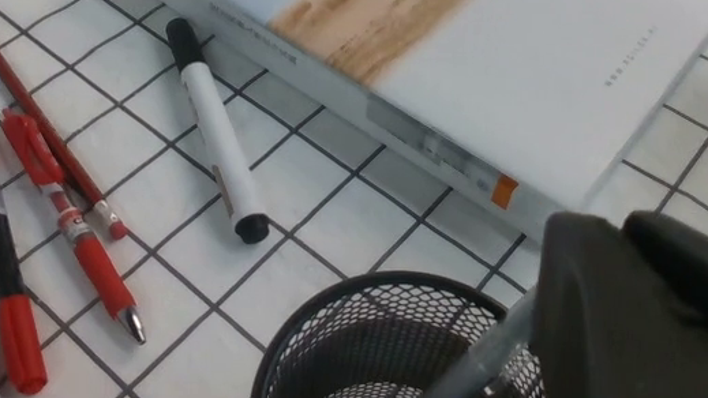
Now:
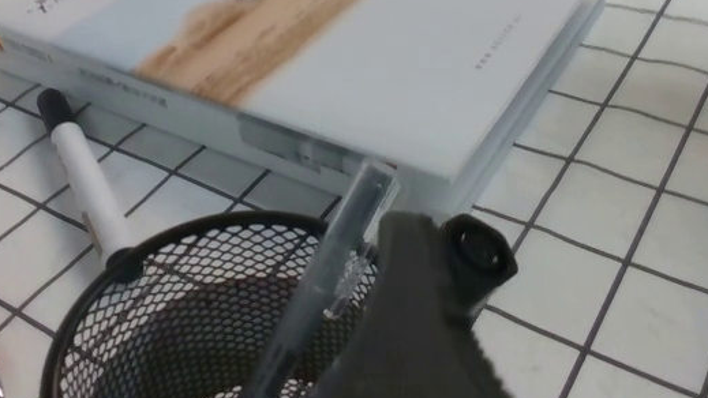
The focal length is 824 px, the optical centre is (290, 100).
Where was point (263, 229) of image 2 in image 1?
[433, 291]
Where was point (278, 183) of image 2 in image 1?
[394, 162]
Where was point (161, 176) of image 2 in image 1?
[283, 133]
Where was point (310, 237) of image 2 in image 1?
[473, 307]
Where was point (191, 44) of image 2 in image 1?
[326, 1]
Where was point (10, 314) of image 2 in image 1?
[146, 253]
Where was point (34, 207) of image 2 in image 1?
[165, 145]
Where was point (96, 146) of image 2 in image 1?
[221, 88]
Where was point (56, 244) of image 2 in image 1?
[186, 188]
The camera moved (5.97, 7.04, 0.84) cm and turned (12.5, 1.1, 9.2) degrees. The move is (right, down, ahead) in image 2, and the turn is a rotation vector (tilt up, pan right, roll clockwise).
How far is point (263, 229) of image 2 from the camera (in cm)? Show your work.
In image 1: (433, 291)
Lens distortion: small
Without the rotation = (433, 291) rotated by (-12.5, -1.1, -9.2) degrees = (473, 465)
Parallax in y = 465 - 229 = 236 px
Pixels from centre = 465 - 100 = 365 px
Depth = (focal length * move down - pixels from centre * move ahead) / parallax = (824 * 7.04 - 365 * 0.84) / 236 = (5800.96 - 306.6) / 236 = 5494.36 / 236 = 23.3 cm
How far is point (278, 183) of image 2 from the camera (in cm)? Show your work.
In image 1: (394, 162)
Lens distortion: small
Without the rotation = (394, 162) rotated by (-12.5, -1.1, -9.2) degrees = (405, 330)
Parallax in y = 330 - 183 = 147 px
Pixels from centre = 330 - 100 = 230 px
Depth = (focal length * move down - pixels from centre * move ahead) / parallax = (824 * 7.04 - 230 * 0.84) / 147 = (5800.96 - 193.2) / 147 = 5607.76 / 147 = 38.1 cm
